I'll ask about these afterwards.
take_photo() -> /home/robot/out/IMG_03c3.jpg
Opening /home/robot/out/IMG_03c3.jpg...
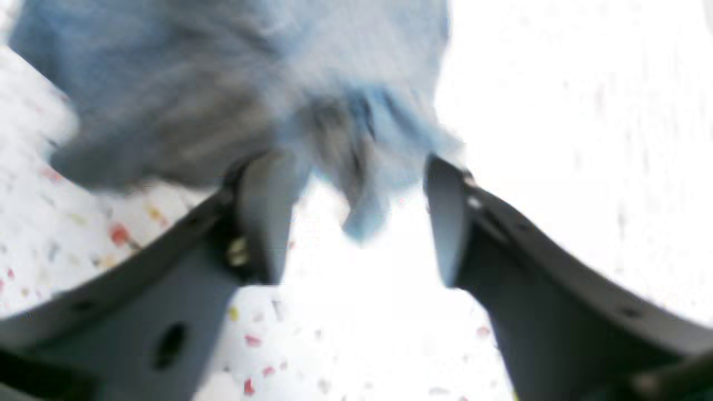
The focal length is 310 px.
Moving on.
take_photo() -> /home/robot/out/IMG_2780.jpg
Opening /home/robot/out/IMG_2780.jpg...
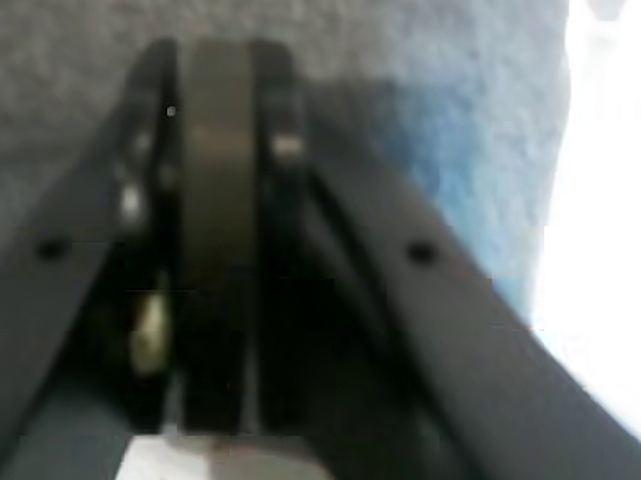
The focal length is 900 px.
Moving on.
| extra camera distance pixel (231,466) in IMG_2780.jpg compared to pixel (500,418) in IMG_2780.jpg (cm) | 16.2 |
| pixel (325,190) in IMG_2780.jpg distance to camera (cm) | 9.5 |
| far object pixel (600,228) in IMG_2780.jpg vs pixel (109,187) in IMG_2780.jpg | pixel (600,228) in IMG_2780.jpg |
